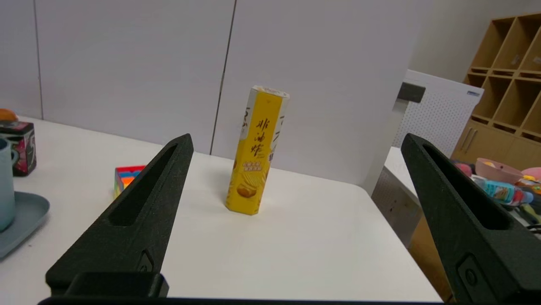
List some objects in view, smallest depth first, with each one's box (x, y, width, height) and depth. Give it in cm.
1. blue-gray mug: [0, 138, 16, 94]; 31.7 cm
2. gray plate: [0, 191, 50, 67]; 35.8 cm
3. colorful puzzle cube: [114, 166, 31, 32]; 39.9 cm
4. yellow snack box: [226, 86, 64, 129]; 41.7 cm
5. white pegboard: [392, 70, 92, 87]; 164.5 cm
6. wooden shelf: [492, 120, 26, 14]; 252.5 cm
7. wooden shelf: [492, 17, 49, 52]; 252.9 cm
8. wooden shelf: [494, 80, 47, 49]; 253.1 cm
9. wooden shelf: [491, 69, 25, 10]; 259.8 cm
10. wooden shelf: [471, 18, 43, 50]; 269.5 cm
11. wooden shelf: [472, 76, 39, 42]; 272.4 cm
12. wooden shelf: [469, 67, 20, 9]; 280.6 cm
13. wooden shelf: [464, 73, 22, 15]; 281.9 cm

